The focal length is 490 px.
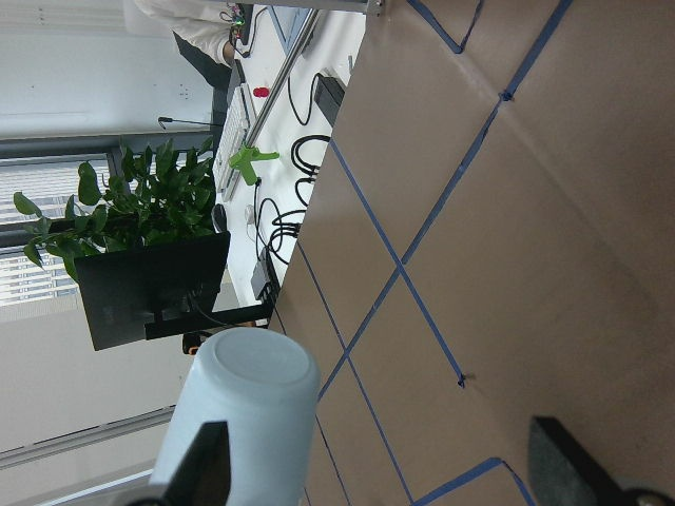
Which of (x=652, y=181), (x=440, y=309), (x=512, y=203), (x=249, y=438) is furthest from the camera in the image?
(x=440, y=309)

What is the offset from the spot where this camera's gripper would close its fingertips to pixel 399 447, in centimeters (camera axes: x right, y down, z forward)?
(7.2, 21.6, 52.9)

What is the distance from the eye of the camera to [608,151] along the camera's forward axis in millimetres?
352

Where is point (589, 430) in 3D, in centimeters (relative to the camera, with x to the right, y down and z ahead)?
(20.5, 14.6, 40.2)

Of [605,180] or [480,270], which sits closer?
[605,180]

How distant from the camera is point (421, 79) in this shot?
1.712 ft

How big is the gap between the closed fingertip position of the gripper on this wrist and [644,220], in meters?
0.28

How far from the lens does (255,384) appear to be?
20.5cm

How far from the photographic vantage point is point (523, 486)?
0.48m

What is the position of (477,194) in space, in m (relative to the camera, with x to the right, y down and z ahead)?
(0.133, -0.057, 0.475)

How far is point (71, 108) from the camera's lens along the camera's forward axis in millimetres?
3546

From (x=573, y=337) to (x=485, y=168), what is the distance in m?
0.17

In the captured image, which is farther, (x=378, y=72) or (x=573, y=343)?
(x=378, y=72)

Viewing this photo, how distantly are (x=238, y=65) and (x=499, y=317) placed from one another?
42.44 inches

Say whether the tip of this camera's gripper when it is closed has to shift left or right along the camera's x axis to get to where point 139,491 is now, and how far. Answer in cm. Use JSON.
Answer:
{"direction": "left", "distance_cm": 5.8}

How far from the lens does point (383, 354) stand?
2.259 feet

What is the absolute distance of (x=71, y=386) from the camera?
240.1 centimetres

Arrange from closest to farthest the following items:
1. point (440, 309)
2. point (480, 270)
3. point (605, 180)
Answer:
point (605, 180) → point (480, 270) → point (440, 309)

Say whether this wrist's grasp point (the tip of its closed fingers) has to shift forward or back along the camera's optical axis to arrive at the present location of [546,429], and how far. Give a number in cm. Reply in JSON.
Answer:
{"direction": "back", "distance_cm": 2.6}

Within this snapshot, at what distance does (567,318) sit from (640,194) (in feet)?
0.39

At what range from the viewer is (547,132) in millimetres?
393

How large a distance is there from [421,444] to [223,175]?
1.08 meters

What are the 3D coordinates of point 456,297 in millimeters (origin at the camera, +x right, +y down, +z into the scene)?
(125, 48, 527)

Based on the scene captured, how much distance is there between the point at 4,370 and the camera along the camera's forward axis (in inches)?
93.66

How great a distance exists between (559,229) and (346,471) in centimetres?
64.7

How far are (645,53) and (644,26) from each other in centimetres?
1.7

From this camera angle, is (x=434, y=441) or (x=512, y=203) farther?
(x=434, y=441)
